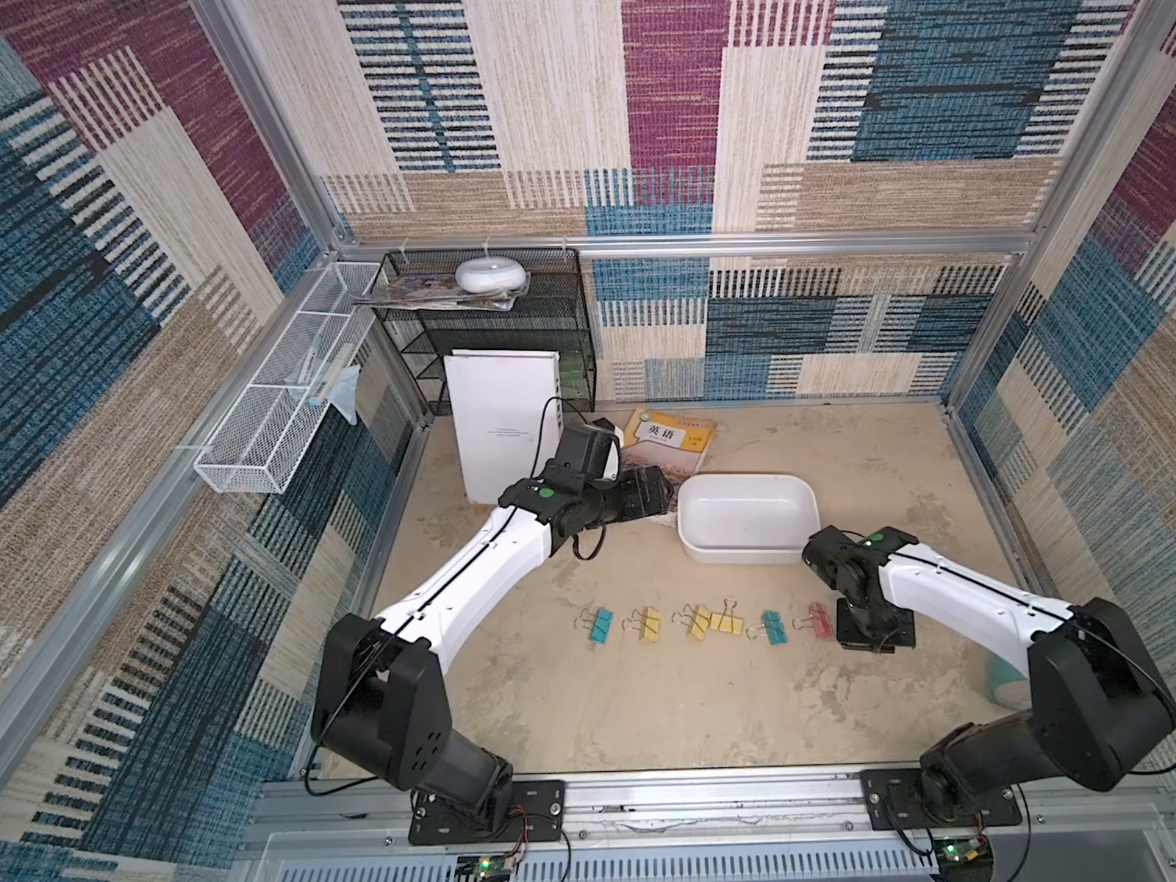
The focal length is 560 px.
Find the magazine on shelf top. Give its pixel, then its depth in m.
(442, 291), 0.920 m
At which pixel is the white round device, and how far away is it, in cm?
(486, 275), 87.5 cm
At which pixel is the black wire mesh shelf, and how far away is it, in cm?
(550, 316), 110.0 cm
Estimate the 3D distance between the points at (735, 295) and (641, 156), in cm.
30.8
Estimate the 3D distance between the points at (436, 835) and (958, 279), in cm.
122.6
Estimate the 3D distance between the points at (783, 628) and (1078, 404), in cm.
59.9
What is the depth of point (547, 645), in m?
0.901
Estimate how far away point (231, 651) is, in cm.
72.6
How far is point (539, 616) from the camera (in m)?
0.934
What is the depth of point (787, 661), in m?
0.883
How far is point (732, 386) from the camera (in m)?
1.238
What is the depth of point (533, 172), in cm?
87.2
